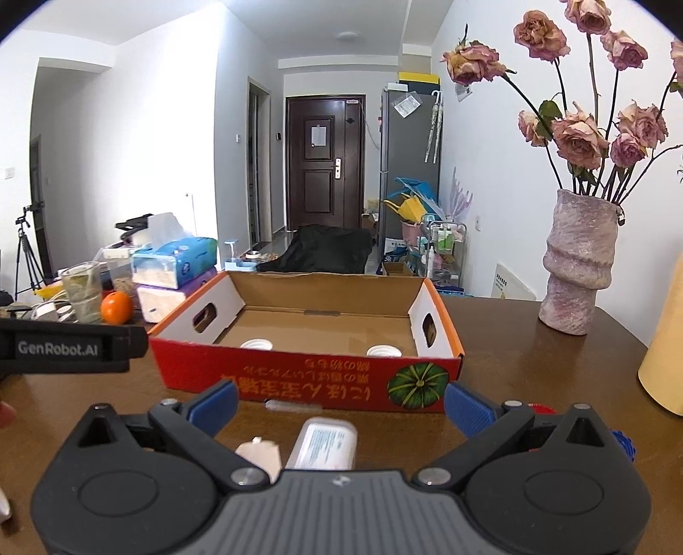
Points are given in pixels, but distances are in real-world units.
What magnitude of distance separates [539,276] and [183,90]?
3.04 metres

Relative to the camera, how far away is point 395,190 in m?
2.78

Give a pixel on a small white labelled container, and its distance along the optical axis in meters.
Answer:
(325, 444), 0.198 meters

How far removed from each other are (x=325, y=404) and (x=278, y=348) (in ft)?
0.46

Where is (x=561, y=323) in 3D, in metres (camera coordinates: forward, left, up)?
(0.462, -0.384, -0.026)

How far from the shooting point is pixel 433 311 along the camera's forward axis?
0.41 metres

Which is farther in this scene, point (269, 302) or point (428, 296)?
point (269, 302)

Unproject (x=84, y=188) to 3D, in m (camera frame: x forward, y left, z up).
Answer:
(2.499, 2.899, 1.357)

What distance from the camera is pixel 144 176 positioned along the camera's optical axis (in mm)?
2441

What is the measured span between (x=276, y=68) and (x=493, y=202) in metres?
3.88

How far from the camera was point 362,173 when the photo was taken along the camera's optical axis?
438.2 centimetres

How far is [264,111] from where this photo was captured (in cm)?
348.0

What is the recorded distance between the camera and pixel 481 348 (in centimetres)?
42.9

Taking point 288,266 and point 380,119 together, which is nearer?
point 288,266

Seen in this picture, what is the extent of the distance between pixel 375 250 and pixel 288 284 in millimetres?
2861

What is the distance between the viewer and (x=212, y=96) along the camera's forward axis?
6.990 feet

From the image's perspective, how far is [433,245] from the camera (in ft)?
6.42

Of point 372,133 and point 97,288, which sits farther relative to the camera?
point 372,133
